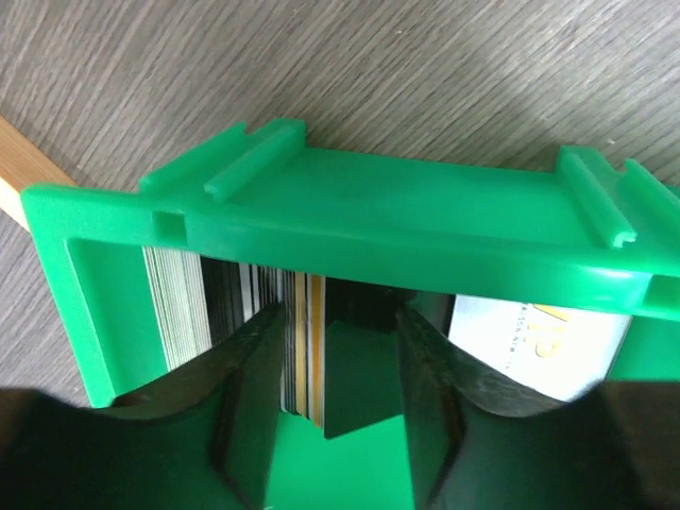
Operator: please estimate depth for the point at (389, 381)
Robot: 16.8 cm
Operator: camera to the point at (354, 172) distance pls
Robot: 13.1 cm
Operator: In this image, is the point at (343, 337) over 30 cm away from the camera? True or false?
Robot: False
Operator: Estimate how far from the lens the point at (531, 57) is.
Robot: 13.0 cm
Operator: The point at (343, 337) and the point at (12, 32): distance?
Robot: 16.0 cm
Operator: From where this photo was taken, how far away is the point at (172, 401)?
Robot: 7.1 cm
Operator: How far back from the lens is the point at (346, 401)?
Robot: 17.0 cm
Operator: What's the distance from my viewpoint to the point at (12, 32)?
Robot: 16.4 cm
